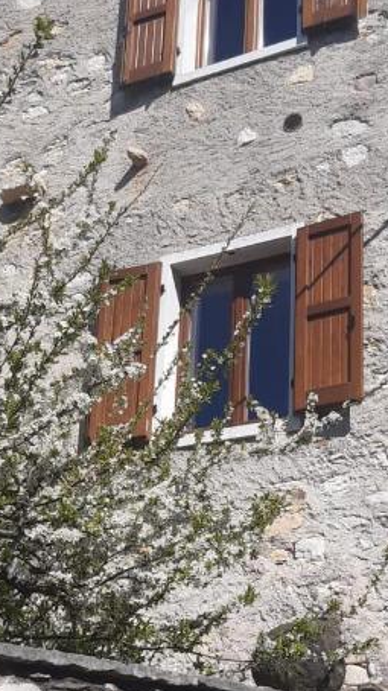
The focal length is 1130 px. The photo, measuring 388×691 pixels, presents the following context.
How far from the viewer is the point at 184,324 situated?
625 cm

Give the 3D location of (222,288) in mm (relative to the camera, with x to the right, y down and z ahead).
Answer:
(162, -318, 6425)

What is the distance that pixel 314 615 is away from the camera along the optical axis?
4202 millimetres

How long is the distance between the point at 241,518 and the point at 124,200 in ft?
7.30

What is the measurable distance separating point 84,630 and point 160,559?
0.33 meters

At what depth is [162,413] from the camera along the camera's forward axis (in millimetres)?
5875

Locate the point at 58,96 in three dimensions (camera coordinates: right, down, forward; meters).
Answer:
(-0.88, -1.60, 7.44)

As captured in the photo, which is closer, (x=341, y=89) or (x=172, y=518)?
(x=172, y=518)

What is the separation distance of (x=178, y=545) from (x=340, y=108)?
3522mm

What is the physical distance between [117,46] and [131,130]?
0.73 meters

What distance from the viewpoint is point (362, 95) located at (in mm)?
6348

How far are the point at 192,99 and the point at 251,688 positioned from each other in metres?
4.38

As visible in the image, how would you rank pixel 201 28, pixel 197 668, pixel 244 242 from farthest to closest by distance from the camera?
pixel 201 28, pixel 244 242, pixel 197 668

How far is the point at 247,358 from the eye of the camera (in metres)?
6.10

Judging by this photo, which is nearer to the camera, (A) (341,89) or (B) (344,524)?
(B) (344,524)

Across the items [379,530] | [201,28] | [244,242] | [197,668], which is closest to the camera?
[197,668]

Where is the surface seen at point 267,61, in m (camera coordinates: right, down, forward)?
(0.43, -1.66, 6.78)

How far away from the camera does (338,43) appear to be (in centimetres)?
659

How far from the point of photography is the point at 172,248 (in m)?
6.42

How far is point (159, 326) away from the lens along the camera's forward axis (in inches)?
243

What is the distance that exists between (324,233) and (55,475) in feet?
10.1

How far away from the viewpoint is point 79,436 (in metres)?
6.00

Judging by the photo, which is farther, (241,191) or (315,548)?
(241,191)
